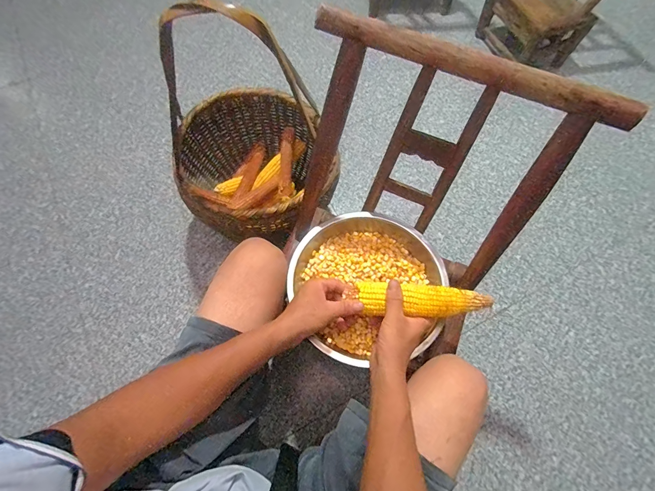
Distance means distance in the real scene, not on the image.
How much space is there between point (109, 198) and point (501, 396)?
4.232 feet

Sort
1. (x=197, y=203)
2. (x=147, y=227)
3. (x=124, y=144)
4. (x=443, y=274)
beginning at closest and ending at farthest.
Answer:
(x=443, y=274) < (x=197, y=203) < (x=147, y=227) < (x=124, y=144)

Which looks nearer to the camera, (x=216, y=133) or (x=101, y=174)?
(x=216, y=133)

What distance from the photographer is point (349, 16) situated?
1.309 ft

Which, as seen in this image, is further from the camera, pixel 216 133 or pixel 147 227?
pixel 147 227

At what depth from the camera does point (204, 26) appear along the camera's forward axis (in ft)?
4.382

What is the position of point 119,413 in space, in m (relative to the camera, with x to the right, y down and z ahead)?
(-0.220, 0.178, 0.342)

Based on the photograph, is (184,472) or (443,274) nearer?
(184,472)

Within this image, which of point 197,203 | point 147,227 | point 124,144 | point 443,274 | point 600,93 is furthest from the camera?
point 124,144

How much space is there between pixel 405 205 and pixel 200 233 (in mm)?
658

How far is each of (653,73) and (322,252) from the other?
62.11 inches

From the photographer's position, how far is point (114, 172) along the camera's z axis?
110.0 centimetres

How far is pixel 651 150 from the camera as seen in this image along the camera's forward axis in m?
1.094

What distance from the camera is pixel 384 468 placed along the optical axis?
37.1cm

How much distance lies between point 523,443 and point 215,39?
5.649 ft

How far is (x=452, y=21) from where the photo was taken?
1351mm

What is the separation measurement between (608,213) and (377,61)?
956mm

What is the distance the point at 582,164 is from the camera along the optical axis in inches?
43.12

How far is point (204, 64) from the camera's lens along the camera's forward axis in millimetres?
1301

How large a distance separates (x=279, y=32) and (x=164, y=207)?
882 mm

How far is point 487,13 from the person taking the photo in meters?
1.217

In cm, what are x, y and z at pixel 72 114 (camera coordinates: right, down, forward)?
(-95.1, -48.7, 120.4)

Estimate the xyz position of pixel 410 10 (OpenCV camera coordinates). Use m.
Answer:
(0.343, -0.973, 1.342)
